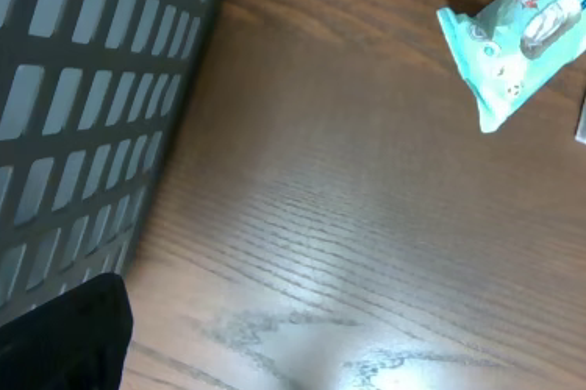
Gripper-to-teal wipes pack near (560, 7) alignment offset, please.
The lateral and vertical move bringing the gripper in line with the teal wipes pack near (560, 7) is 4.4 inches right and 0.2 inches up.
By how much should the gripper move forward to bring its tips level with the teal wipes pack near (560, 7)?
To be level with the teal wipes pack near (560, 7), the gripper must still advance 8.9 inches.
